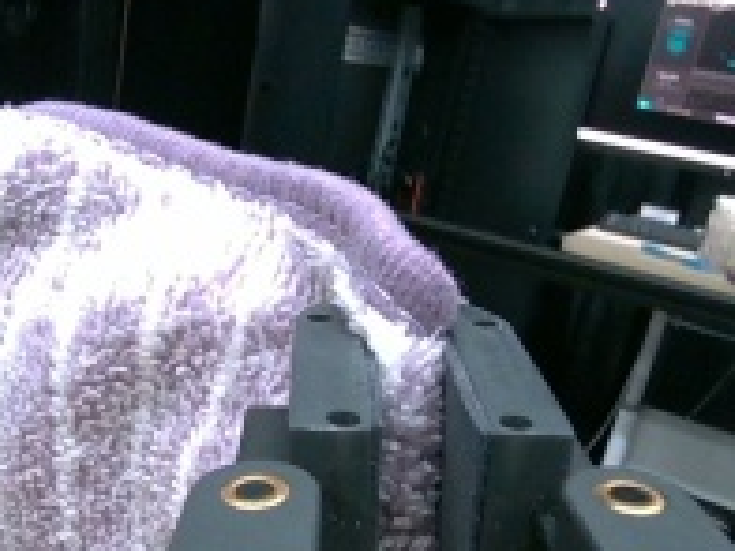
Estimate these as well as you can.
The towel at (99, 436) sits 10.5 cm from the camera.
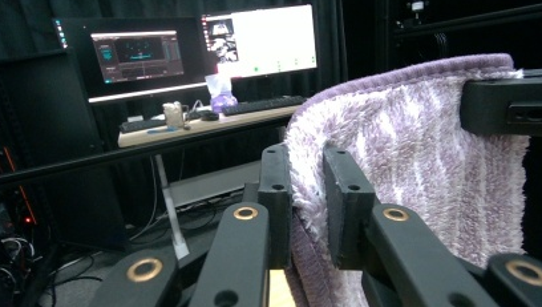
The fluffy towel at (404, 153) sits 11.3 cm from the camera.
